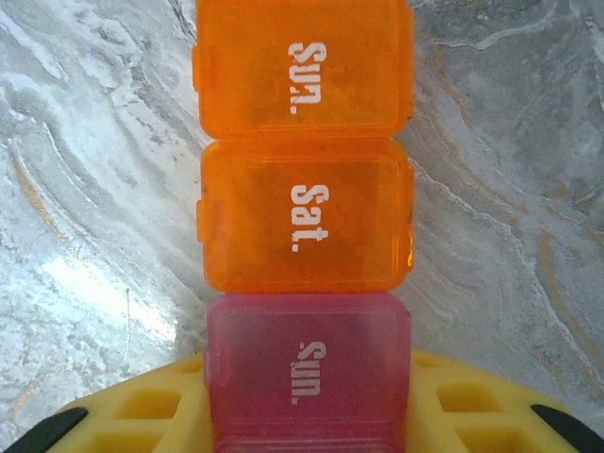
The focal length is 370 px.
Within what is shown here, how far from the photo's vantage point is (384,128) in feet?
0.220

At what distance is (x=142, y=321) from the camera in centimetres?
9.4

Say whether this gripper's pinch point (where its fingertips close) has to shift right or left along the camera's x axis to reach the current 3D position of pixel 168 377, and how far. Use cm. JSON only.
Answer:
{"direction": "left", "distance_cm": 2.9}

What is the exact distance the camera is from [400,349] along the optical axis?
71 millimetres

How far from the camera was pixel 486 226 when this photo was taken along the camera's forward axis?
0.305 ft

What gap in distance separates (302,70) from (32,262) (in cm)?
8.3

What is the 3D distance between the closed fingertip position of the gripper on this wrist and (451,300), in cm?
4.1

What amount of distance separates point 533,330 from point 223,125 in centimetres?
9.2

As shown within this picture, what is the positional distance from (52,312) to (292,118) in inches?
3.14

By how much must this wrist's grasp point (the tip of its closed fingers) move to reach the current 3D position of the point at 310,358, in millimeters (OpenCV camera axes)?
(0, -10, -23)

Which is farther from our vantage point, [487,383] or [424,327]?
[424,327]

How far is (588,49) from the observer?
0.295ft

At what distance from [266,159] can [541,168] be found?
2.79 inches

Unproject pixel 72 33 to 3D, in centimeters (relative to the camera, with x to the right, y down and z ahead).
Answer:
(-5.6, -4.7, 8.9)

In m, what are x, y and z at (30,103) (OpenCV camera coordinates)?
(-0.067, -0.030, 0.090)

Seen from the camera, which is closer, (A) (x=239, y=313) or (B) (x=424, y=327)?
(A) (x=239, y=313)

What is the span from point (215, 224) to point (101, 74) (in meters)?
0.053

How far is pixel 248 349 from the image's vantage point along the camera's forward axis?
2.74 inches

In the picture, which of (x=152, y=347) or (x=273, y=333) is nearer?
(x=273, y=333)

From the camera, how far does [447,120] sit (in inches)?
3.58

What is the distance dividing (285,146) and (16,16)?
7.7 centimetres

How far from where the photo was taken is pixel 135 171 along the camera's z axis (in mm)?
91

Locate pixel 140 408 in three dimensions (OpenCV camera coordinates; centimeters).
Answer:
(-3.1, 3.4, 6.9)

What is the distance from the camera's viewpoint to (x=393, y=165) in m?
0.067
